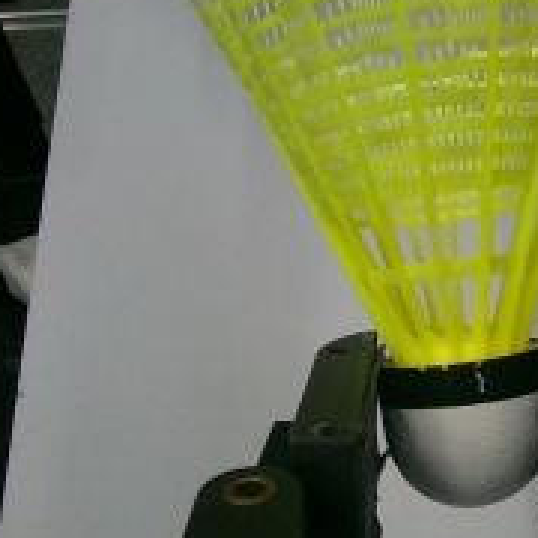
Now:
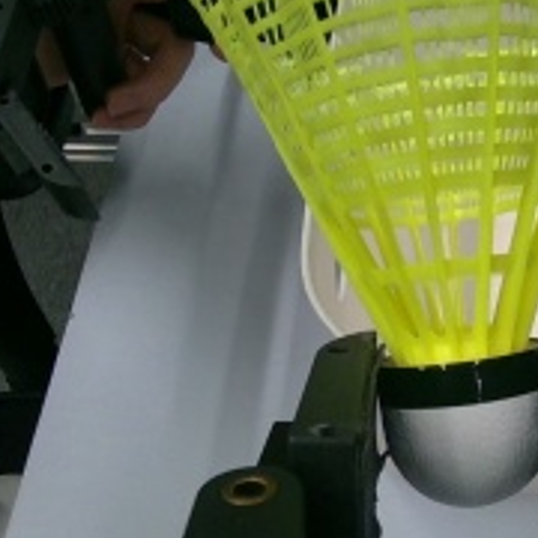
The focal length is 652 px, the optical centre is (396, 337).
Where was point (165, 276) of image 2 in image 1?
out of view
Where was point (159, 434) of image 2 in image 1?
[188, 91]
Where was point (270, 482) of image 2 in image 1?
on the gripper
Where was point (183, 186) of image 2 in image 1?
out of view
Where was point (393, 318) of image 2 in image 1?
moved
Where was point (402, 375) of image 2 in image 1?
on the gripper
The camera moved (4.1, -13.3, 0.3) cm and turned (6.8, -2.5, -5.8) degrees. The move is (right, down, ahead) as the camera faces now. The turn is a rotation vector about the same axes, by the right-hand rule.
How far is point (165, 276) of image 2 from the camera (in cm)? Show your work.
Same point in image 1: out of view, so can't triangulate
Estimated depth ≈ 35.0 cm
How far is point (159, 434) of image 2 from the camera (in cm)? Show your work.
Same point in image 1: (188, 91)
Lens distortion: small
Corrected for the turn = (188, 91) rotated by (-6.8, 2.5, 5.8) degrees = (247, 161)
Disparity in y = 161 − 434 = -273 px
Pixels from centre = 161 − 337 = -176 px
Depth = (focal length × move down − pixels from centre × move ahead) / disparity = (652 × (-13.3) − (-176) × 0.3) / (-273) = (-8671.6 − (-52.8)) / (-273) = -8618.8 / (-273) = 31.6 cm
